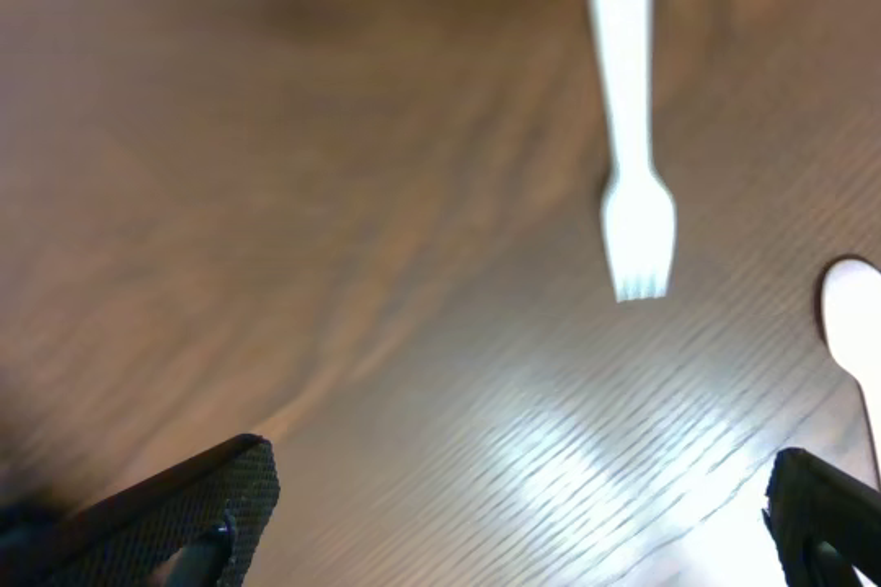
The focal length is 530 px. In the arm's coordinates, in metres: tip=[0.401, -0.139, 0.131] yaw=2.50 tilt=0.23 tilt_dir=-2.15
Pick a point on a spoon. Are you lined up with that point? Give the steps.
Spoon: pixel (865, 310)
Spot straight below the gripper: (523, 307)
Offset right in the image ≈ 0.147 m
Offset up in the image ≈ 0.002 m
Image right, in the arm's axes = (cos(yaw), sin(yaw)) = (cos(2.50), sin(2.50)) = (-0.801, 0.598)
Image up, in the arm's axes = (-sin(yaw), cos(yaw)) = (-0.598, -0.801)
Move = offset right · image right + offset up · image up = 0.147 · (-0.801, 0.598) + 0.002 · (-0.598, -0.801) = (-0.119, 0.086) m
Target = tip + move = (0.401, -0.139) + (-0.119, 0.086) = (0.282, -0.053) m
Length of the move = √((-0.119)² + 0.086²) = 0.147 m
Lined up (within 0.02 m)? 0.147 ≥ 0.02, so no
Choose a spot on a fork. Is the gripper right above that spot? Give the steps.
Fork: pixel (637, 201)
Spot straight below the gripper: (523, 307)
Offset right in the image ≈ 0.046 m
Offset up in the image ≈ 0.047 m
Image right, in the arm's axes = (cos(yaw), sin(yaw)) = (cos(2.50), sin(2.50)) = (-0.801, 0.598)
Image up, in the arm's axes = (-sin(yaw), cos(yaw)) = (-0.598, -0.801)
Move = offset right · image right + offset up · image up = 0.046 · (-0.801, 0.598) + 0.047 · (-0.598, -0.801) = (-0.065, -0.010) m
Target = tip + move = (0.401, -0.139) + (-0.065, -0.010) = (0.336, -0.149) m
Length of the move = √((-0.065)² + (-0.010)²) = 0.066 m
Lined up (within 0.02 m)? 0.066 ≥ 0.02, so no
